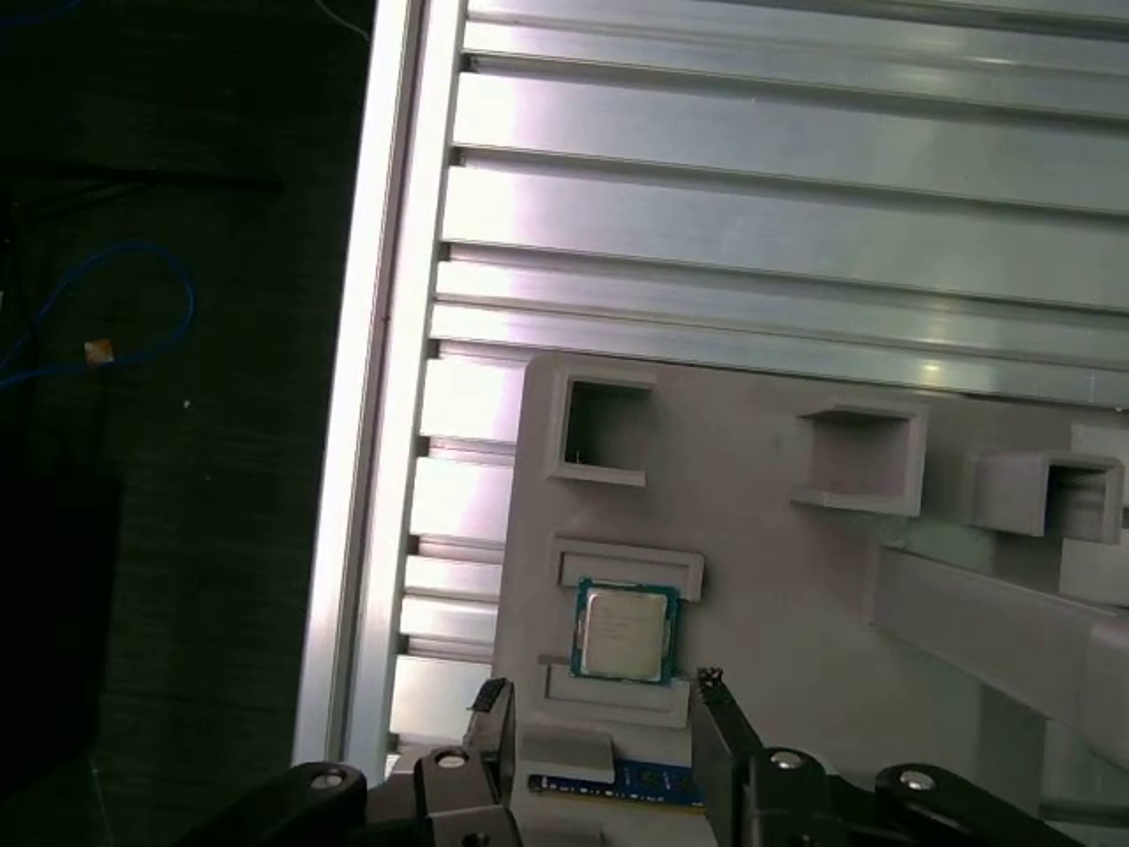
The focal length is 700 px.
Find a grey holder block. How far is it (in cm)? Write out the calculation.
Position in the image: (868, 442)
Opposite edges: (855, 508), (865, 401)
Size in pixels = sqrt((865 - 855)^2 + (508 - 401)^2) = 107 px
Physical size: about 3.7 cm
Distance = focal length * physical size / size in pixels = 700 * 3.7 / 107 = 24.2 cm
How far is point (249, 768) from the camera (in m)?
1.118
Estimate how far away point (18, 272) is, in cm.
114.9
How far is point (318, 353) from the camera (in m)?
1.146
